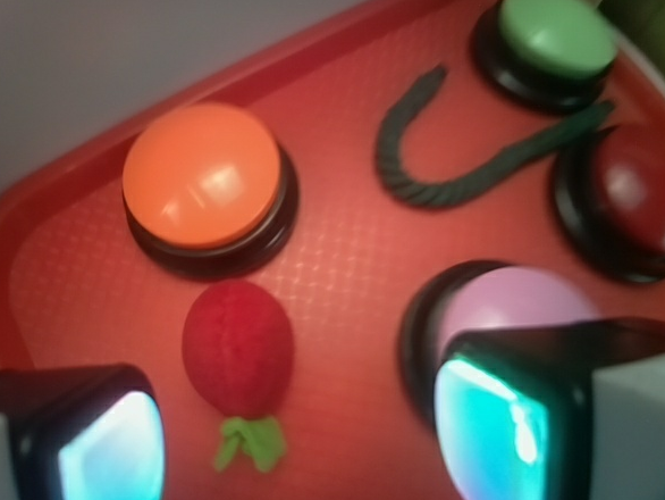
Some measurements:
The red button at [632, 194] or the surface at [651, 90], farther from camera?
surface at [651, 90]
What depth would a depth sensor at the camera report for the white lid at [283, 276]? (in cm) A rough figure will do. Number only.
Not in frame.
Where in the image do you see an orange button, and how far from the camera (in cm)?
[201, 189], 15 cm
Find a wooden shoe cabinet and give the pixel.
Not in the image.
